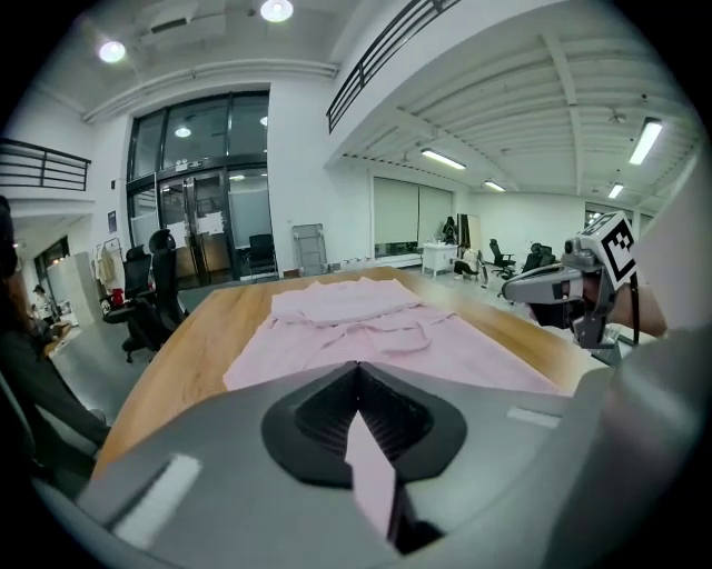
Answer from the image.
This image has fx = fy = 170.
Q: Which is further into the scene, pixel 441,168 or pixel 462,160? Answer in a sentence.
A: That would be pixel 441,168.
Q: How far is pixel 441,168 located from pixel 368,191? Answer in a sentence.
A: The distance is about 7.0 ft.
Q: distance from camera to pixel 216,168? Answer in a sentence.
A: The depth is 8.3 ft.
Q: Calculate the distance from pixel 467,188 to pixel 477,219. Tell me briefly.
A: Estimated: 4.1 ft.
